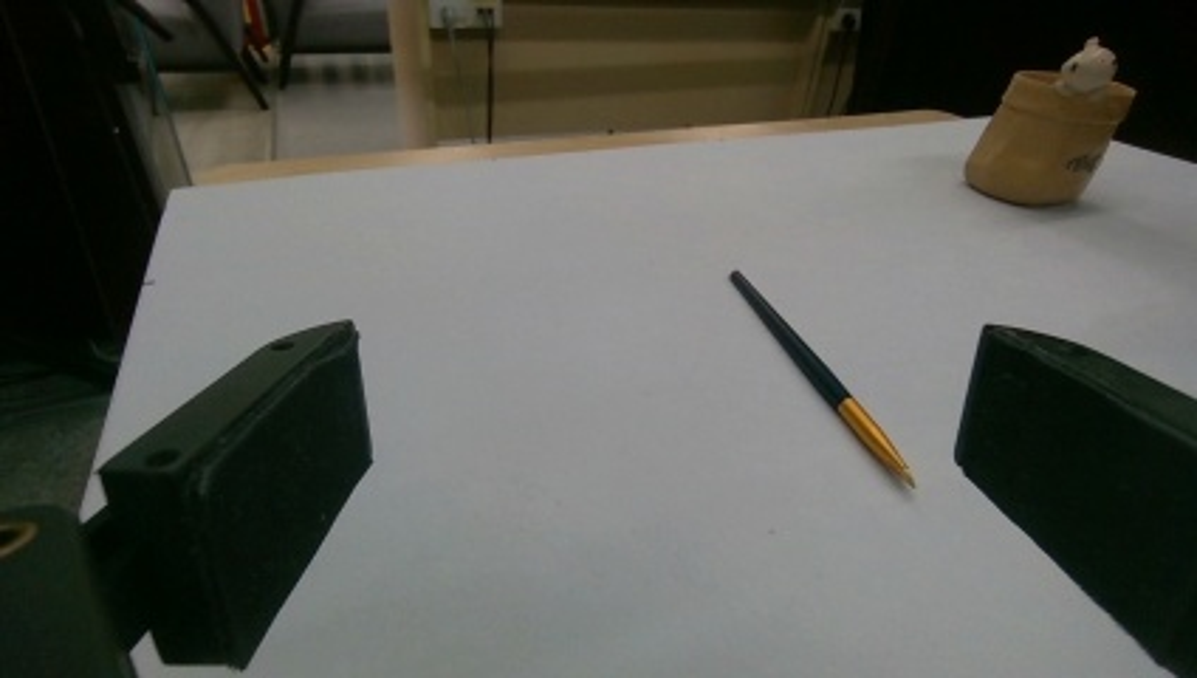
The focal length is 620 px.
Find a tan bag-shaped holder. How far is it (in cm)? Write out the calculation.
Location: (1031, 162)
Opposite edges: (1001, 110), (1098, 163)
Span in the image = sqrt((1098 - 1001)^2 + (163 - 110)^2) = 111 px
Actual span: about 7.3 cm
Depth = focal length * actual span / span in the image = 620 * 7.3 / 111 = 40.8 cm
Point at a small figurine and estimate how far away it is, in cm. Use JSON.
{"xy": [1085, 72], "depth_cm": 37.9}
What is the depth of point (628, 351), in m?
0.26
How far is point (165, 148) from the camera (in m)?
1.51
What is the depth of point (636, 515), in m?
0.19
